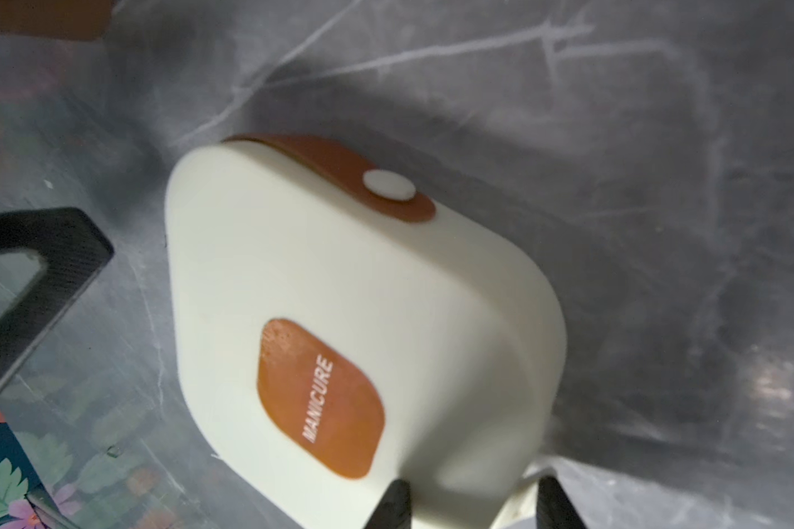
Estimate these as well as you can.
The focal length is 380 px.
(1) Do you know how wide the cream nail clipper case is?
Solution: 10.2 centimetres
